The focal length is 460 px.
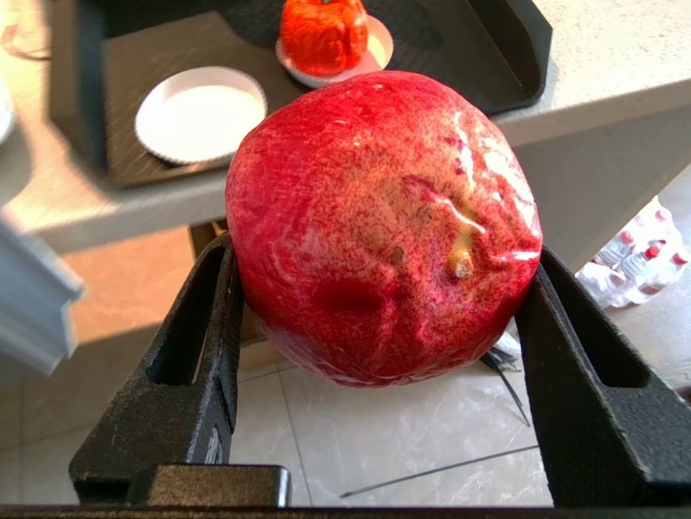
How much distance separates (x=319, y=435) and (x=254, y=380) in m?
0.21

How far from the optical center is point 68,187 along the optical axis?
36.2 centimetres

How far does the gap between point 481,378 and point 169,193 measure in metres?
0.99

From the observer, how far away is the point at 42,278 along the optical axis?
30.6 cm

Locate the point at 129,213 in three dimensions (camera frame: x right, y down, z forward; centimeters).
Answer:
(-16.8, -3.6, 35.8)

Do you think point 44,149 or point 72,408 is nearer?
point 44,149

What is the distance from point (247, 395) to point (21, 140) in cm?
84.8

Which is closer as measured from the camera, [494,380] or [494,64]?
[494,64]

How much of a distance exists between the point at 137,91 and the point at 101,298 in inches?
41.60

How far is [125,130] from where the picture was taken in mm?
382

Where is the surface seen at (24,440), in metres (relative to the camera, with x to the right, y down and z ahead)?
(-0.780, 0.437, 1.100)

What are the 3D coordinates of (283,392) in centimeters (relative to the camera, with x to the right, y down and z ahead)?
(-15.4, 32.5, 113.1)

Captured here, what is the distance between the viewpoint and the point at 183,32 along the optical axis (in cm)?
44.3

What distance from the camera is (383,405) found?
3.628 feet

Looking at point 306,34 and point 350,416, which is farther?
point 350,416

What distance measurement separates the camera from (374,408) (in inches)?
43.41

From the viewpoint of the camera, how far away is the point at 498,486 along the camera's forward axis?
103.4 centimetres

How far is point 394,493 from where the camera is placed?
3.328 feet

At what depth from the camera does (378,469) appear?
1039mm

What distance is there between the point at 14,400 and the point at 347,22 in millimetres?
1264

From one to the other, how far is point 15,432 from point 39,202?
1.05m
